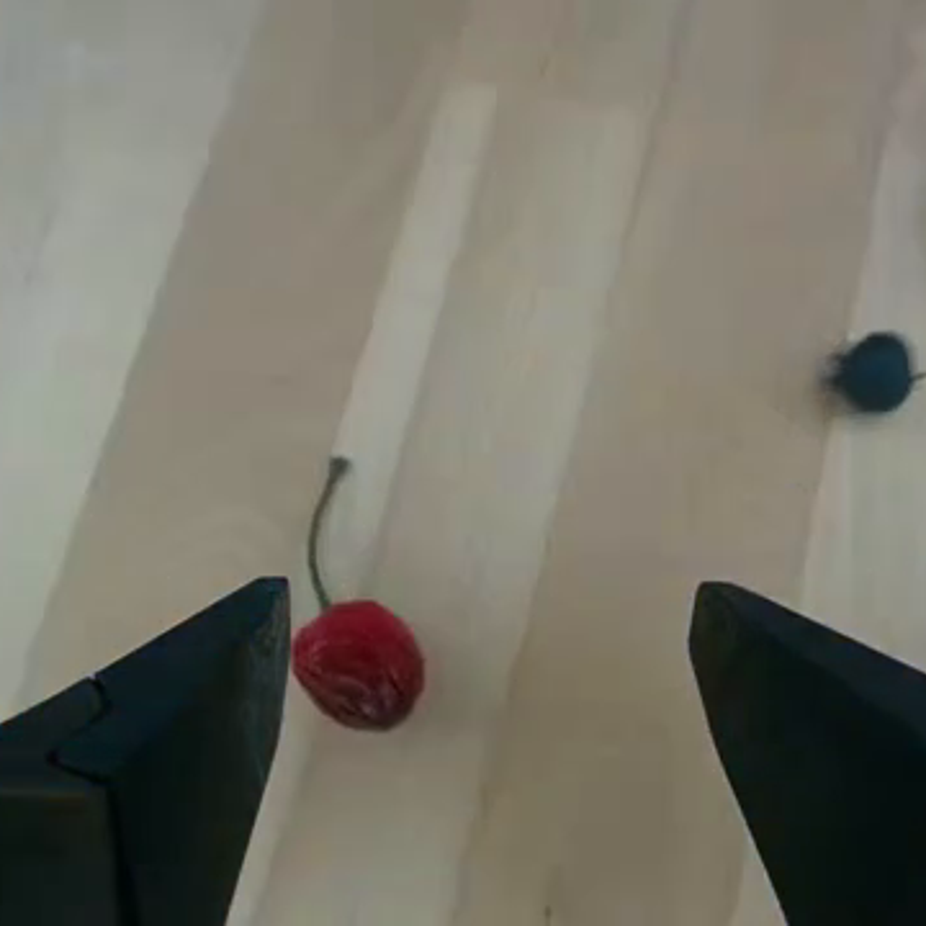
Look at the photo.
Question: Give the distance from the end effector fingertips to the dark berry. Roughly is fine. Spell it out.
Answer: Ten centimetres.

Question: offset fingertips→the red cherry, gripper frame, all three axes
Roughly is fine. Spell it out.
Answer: Left by two centimetres, down by two centimetres, forward by three centimetres.

